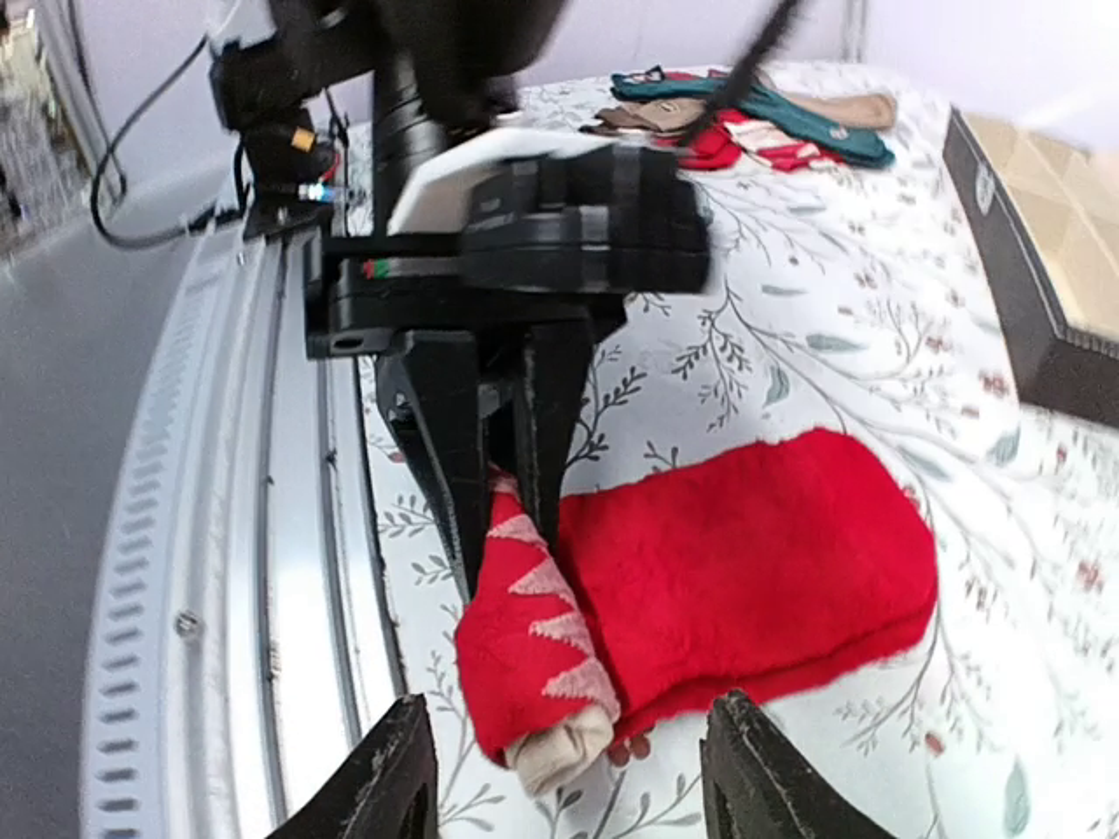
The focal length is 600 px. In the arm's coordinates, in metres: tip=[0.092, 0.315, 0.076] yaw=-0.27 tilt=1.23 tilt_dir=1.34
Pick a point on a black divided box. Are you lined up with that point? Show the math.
Black divided box: at (1039, 205)
Going straight down, the gripper lands at: (586, 763)
Offset right in the image ≈ 0.306 m
Offset up in the image ≈ 0.263 m
Image right, in the arm's axes = (cos(yaw), sin(yaw)) = (cos(-0.27), sin(-0.27)) = (0.964, -0.267)
Image up, in the arm's axes = (-sin(yaw), cos(yaw)) = (0.267, 0.964)
Move = offset right * image right + offset up * image up = 0.306 * (0.964, -0.267) + 0.263 * (0.267, 0.964) = (0.365, 0.172) m
Goal = tip + move = (0.092, 0.315) + (0.365, 0.172) = (0.457, 0.487) m
Length of the move = sqrt(0.365^2 + 0.172^2) = 0.403 m
Lined up (within 0.02 m)? 0.403 >= 0.02, so no
